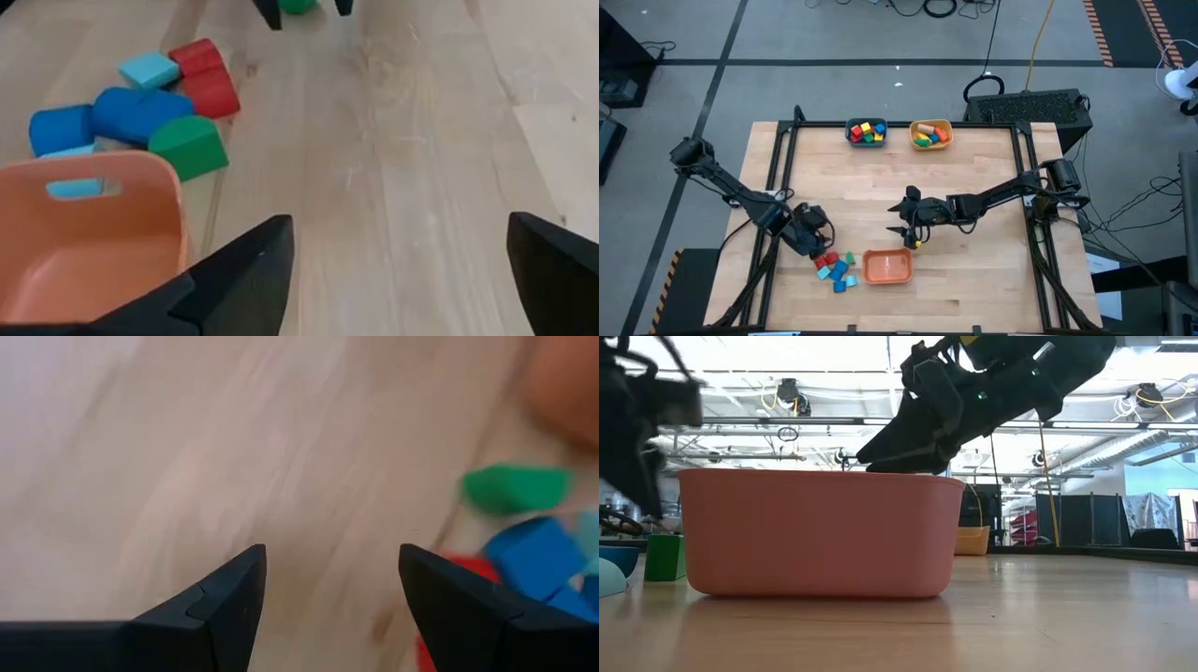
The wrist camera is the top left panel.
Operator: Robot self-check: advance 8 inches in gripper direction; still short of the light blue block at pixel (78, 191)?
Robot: no
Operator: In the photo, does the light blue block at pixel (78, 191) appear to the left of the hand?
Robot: yes
